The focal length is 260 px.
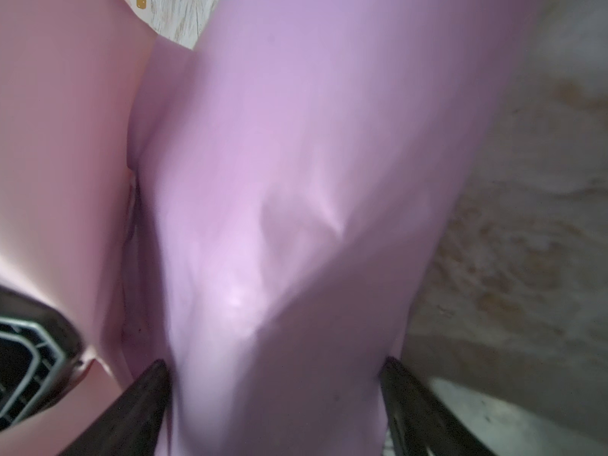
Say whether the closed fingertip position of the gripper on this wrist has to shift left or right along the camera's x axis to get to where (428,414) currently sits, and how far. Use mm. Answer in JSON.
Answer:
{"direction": "right", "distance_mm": 44}

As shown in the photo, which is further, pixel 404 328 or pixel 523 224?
pixel 404 328

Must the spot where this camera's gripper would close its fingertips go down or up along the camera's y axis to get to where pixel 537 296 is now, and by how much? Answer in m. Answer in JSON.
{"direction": "up", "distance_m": 0.033}

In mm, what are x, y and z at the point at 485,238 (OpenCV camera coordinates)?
(51, 3, 80)

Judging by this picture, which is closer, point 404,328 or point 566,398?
point 566,398

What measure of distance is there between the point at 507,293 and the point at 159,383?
0.107 meters

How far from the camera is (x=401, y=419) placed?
8.5 cm

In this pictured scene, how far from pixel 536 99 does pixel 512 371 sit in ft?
0.218

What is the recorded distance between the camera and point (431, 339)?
0.301ft

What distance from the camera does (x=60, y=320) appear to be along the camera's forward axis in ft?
0.230

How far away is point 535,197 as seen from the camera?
0.236 ft

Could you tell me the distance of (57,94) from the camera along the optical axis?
2.62 inches

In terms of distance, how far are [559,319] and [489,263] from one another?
0.69 inches

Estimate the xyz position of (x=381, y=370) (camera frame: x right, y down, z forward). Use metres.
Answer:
(0.028, 0.049, 0.099)

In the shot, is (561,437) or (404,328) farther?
(404,328)

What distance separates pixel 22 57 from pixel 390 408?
14.9 centimetres

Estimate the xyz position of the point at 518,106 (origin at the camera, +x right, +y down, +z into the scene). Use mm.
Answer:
(55, -30, 73)

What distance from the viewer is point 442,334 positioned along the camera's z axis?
3.51 inches

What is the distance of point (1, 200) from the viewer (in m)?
0.060

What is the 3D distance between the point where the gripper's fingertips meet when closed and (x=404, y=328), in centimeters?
5.0

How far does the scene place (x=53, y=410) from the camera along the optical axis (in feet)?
0.255

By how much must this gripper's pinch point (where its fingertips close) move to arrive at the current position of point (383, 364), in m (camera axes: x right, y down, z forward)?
(0.040, -0.004, 0.003)

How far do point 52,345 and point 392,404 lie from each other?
108mm

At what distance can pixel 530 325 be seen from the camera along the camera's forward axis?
0.240 ft
